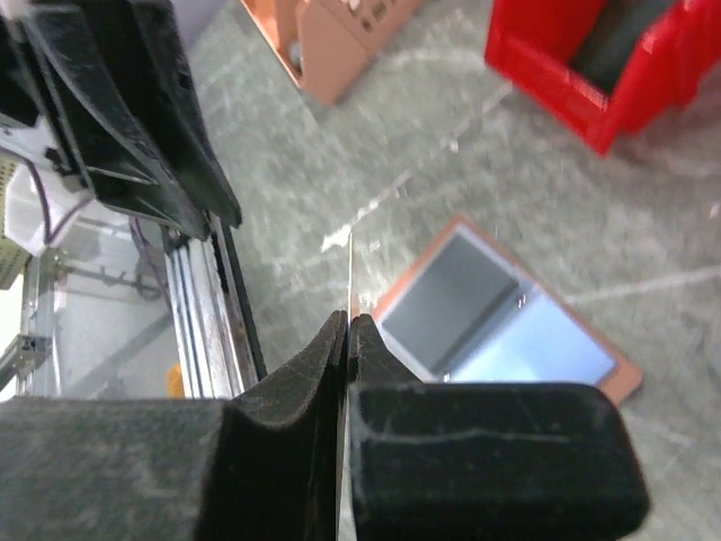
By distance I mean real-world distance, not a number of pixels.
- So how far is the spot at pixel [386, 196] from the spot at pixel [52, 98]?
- Roughly 0.239 meters
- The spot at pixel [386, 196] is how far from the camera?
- Roughly 0.382 meters
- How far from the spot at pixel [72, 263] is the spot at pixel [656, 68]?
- Roughly 0.908 meters
